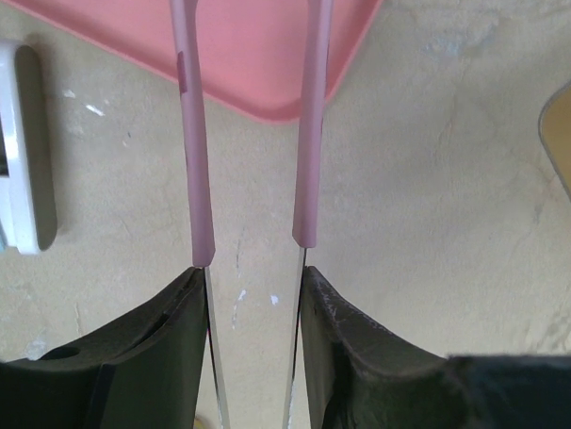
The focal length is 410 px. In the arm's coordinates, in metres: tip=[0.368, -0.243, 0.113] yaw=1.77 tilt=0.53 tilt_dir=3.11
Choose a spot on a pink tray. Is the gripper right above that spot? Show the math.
Pink tray: pixel (109, 8)
Where the gripper would land: (240, 198)
Error right in the picture ≈ -0.061 m
Error up in the picture ≈ 0.100 m
Picture right, in the arm's axes = (cos(yaw), sin(yaw)) = (cos(1.77), sin(1.77)) = (-0.198, 0.980)
Picture up, in the arm's axes = (-sin(yaw), cos(yaw)) = (-0.980, -0.198)
Move = error right × picture right + error up × picture up = -0.061 × (-0.198, 0.980) + 0.100 × (-0.980, -0.198) = (-0.086, -0.080) m
Goal = tip + move = (0.368, -0.243) + (-0.086, -0.080) = (0.282, -0.323) m
Length of the move = √((-0.086)² + (-0.080)²) = 0.117 m
Lined up (within 0.02 m)? 0.117 ≥ 0.02, so no
